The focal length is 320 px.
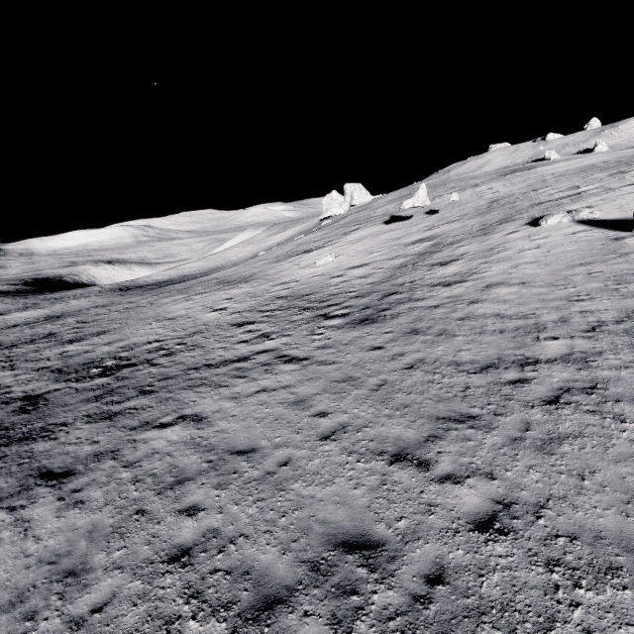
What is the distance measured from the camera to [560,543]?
504 centimetres

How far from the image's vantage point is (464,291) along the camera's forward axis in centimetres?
1592

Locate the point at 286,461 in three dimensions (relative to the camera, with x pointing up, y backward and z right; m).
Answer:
(-3.70, -8.13, -0.78)

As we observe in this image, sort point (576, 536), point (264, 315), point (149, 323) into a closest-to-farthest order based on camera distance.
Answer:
point (576, 536), point (264, 315), point (149, 323)

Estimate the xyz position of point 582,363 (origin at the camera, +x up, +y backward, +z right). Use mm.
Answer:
(-1309, -9008, 7558)

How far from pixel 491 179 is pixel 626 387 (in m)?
44.4

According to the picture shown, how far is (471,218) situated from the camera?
2792 centimetres

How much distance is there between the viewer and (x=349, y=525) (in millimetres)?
6121

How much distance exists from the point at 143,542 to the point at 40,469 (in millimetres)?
6026

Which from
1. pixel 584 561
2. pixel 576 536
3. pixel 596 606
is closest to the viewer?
pixel 596 606

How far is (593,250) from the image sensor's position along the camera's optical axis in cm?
1562

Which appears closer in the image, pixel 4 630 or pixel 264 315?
pixel 4 630

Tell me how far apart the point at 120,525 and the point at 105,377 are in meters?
11.4

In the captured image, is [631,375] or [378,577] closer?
[378,577]

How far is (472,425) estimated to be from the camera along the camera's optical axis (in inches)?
310

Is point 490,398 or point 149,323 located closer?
point 490,398

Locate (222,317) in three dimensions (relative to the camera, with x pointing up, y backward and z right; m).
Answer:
(-0.04, -23.00, -6.86)

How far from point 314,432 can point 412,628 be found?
4856 millimetres

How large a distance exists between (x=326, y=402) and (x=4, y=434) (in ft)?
43.3

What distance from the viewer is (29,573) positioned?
21.6ft

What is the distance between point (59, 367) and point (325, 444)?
20.1 metres

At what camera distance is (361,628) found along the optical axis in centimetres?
457

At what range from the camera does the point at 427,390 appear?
9617mm
